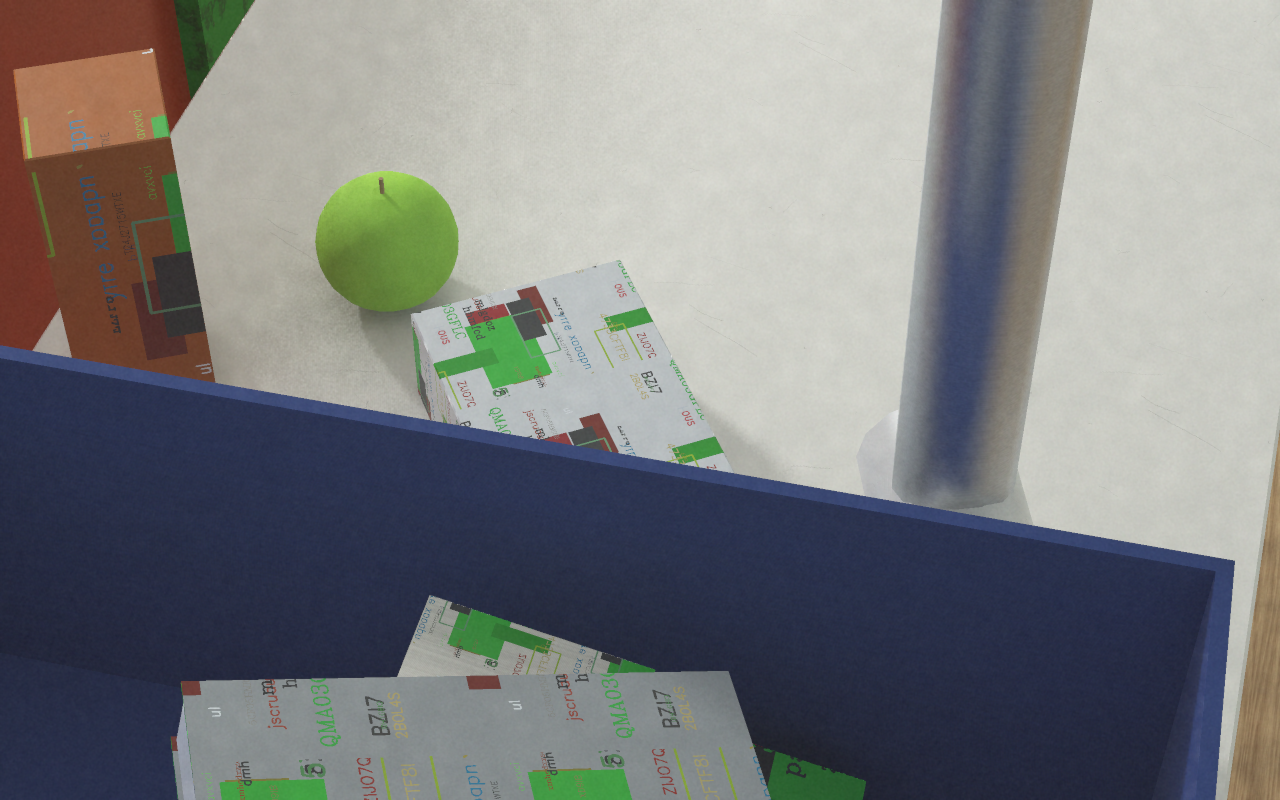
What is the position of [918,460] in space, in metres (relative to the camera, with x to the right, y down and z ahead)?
(0.123, 0.027, 1.071)

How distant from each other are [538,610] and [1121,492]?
1.173 ft

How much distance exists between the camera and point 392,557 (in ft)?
3.448

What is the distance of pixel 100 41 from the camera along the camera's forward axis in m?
2.112

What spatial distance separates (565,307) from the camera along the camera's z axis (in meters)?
1.260

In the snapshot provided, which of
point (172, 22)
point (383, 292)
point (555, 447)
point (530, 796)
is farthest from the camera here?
point (172, 22)

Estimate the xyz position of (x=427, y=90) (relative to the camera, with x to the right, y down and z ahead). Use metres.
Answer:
(-0.129, -0.188, 1.473)

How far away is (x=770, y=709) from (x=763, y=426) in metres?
0.249

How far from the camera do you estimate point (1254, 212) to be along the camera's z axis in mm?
1400

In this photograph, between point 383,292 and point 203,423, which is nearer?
point 203,423

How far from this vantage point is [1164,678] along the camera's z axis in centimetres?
99.1

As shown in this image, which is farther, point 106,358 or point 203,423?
point 106,358

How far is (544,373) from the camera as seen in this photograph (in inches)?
48.34

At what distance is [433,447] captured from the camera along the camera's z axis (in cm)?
99.1

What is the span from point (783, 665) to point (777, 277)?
1.209 feet

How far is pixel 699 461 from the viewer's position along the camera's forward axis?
1188mm

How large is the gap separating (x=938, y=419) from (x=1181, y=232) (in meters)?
0.404
